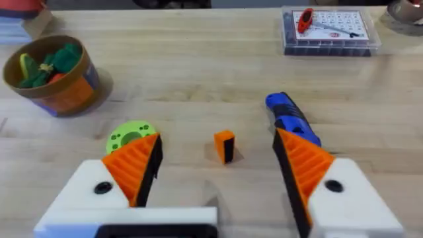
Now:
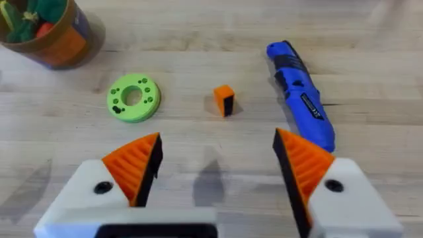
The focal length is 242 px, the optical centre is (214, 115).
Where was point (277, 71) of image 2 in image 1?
[276, 119]
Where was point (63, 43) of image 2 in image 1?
[72, 90]
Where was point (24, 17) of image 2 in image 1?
[40, 68]
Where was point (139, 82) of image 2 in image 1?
[140, 128]
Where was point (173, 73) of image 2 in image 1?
[174, 121]
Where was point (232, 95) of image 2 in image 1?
[232, 138]
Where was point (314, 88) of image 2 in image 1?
[315, 136]
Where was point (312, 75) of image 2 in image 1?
[311, 124]
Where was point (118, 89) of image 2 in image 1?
[119, 135]
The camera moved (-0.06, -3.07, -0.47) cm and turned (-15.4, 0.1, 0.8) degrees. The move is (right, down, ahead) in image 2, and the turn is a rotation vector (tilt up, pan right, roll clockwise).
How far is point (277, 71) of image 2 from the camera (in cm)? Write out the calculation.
In image 1: (276, 119)
Lens distortion: small
Corrected for the turn = (276, 119) rotated by (15.4, -0.1, -0.8) degrees = (277, 52)
Parallax in y = 52 − 71 = -19 px
Pixels from centre = 52 − 115 = -63 px
Depth = (focal length × move down − pixels from centre × move ahead) ÷ parallax = (242 × (-3.07) − (-63) × (-0.47)) ÷ (-19) = (-742.94 − 29.61) ÷ (-19) = -772.55 ÷ (-19) = 40.7 cm
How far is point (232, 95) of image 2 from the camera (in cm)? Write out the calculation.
In image 1: (232, 138)
Lens distortion: small
Corrected for the turn = (232, 138) rotated by (15.4, -0.1, -0.8) degrees = (232, 72)
Parallax in y = 72 − 95 = -23 px
Pixels from centre = 72 − 115 = -43 px
Depth = (focal length × move down − pixels from centre × move ahead) ÷ parallax = (242 × (-3.07) − (-43) × (-0.47)) ÷ (-23) = (-742.94 − 20.21) ÷ (-23) = -763.15 ÷ (-23) = 33.2 cm
